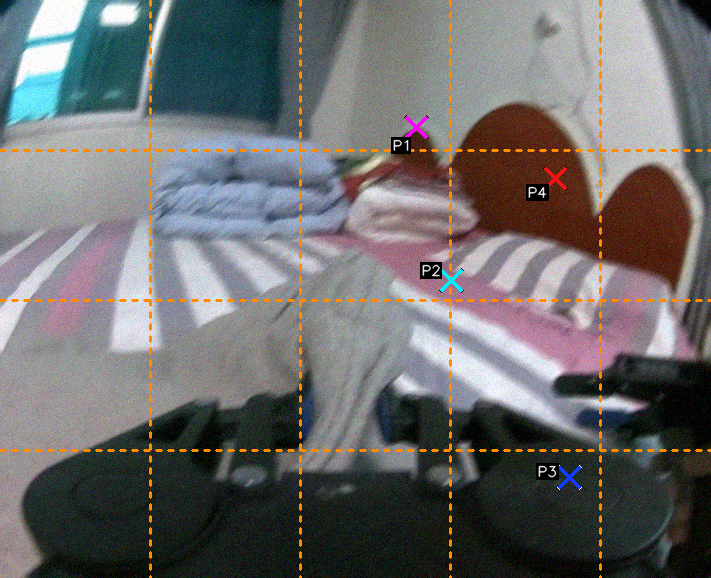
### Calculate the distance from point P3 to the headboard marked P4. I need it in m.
About 1.148 metres.

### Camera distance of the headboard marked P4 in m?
0.890 metres from the camera.

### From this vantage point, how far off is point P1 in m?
1.378 metres or so.

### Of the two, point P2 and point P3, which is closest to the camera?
Point P3, I think.

